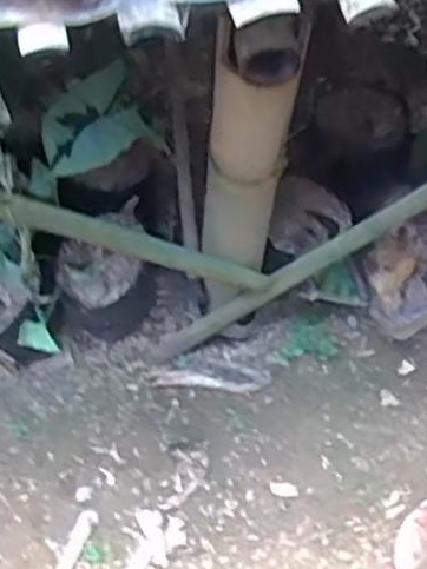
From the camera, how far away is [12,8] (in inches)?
17.98

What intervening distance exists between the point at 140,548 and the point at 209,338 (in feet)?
0.809

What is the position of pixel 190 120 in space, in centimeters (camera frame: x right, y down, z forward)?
(-2.6, -18.3, 87.9)

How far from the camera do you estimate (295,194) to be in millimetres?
912

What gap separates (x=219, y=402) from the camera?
923 millimetres

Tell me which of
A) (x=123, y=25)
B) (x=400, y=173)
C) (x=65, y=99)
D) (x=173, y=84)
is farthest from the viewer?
(x=400, y=173)

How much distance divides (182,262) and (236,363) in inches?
8.34

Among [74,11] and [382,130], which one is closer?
[74,11]

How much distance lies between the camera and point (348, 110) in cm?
94.9

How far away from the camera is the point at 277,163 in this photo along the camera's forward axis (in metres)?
0.672

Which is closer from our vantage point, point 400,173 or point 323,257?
point 323,257

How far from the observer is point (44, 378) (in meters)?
0.913

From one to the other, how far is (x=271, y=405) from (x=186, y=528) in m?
0.173

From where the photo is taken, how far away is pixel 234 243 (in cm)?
76.1

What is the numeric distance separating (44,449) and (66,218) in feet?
1.079

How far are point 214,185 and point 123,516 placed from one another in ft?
1.260

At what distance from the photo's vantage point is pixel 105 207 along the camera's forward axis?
0.883 m

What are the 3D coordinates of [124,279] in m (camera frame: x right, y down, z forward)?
(-0.096, -0.005, 0.842)

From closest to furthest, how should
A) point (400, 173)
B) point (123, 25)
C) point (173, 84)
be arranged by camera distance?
point (123, 25), point (173, 84), point (400, 173)

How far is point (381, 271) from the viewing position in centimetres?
89.2

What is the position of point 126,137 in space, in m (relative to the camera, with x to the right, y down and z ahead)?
(-0.084, -0.142, 0.754)

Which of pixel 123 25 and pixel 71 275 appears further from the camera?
pixel 71 275

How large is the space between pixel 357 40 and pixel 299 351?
0.441m
